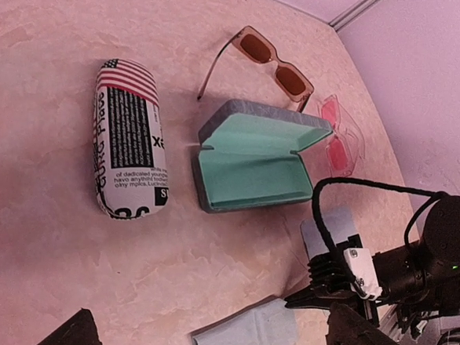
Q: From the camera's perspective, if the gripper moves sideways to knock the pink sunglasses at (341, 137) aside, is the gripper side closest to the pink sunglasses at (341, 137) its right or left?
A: Right
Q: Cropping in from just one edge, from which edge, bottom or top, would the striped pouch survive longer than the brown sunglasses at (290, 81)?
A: Top
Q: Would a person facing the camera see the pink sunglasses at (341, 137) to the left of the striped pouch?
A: Yes
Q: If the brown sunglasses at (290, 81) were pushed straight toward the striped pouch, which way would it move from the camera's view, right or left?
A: Left
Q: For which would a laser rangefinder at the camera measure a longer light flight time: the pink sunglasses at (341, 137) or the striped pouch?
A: The pink sunglasses
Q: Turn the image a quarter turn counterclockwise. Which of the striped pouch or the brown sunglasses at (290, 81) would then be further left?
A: The brown sunglasses
